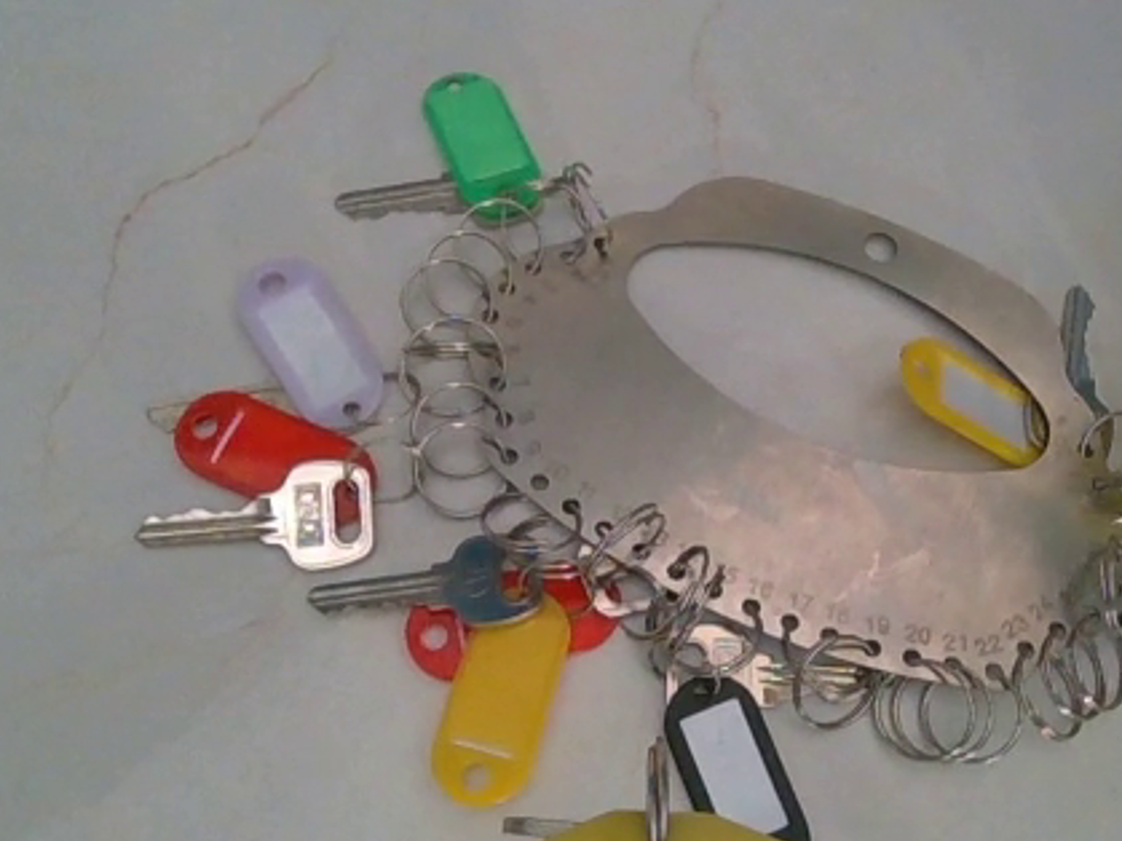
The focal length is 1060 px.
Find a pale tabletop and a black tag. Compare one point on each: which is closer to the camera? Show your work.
Pale tabletop: pixel (60, 52), depth ≈ 27.9 cm
Black tag: pixel (727, 761), depth ≈ 23.4 cm
Compare the depths: 23.4 < 27.9
Closer to the camera: black tag
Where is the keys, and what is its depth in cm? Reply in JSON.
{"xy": [285, 520], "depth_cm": 24.2}
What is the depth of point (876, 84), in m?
0.30
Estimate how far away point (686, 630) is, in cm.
24.1
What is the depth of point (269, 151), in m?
0.28
